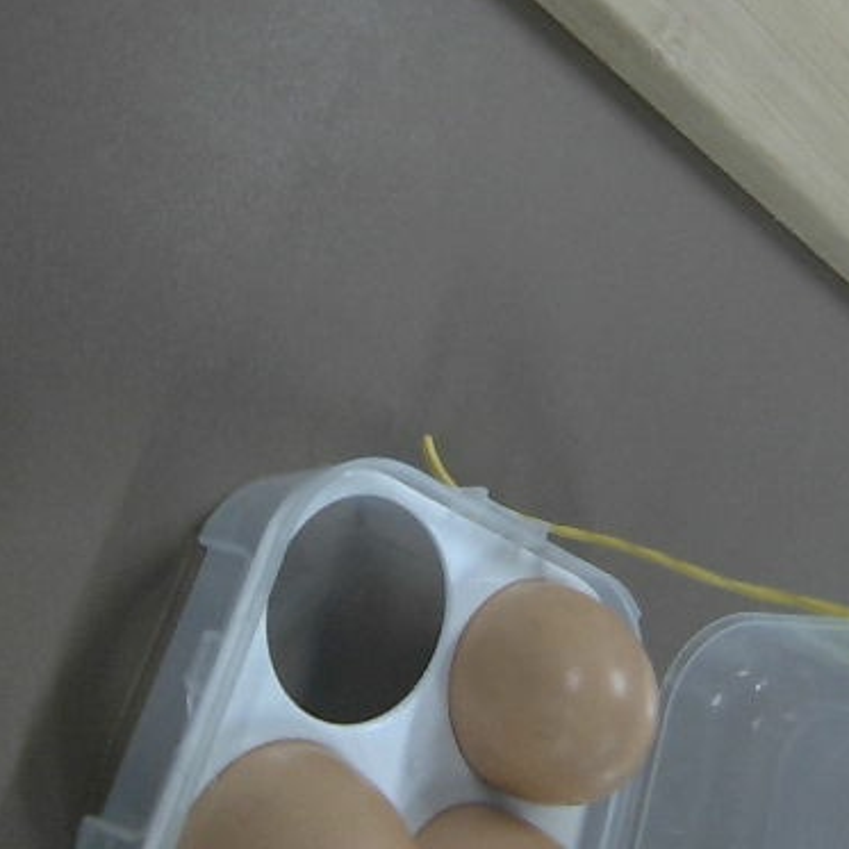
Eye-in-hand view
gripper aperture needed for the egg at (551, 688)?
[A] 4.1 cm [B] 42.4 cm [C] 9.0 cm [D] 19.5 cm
[A] 4.1 cm
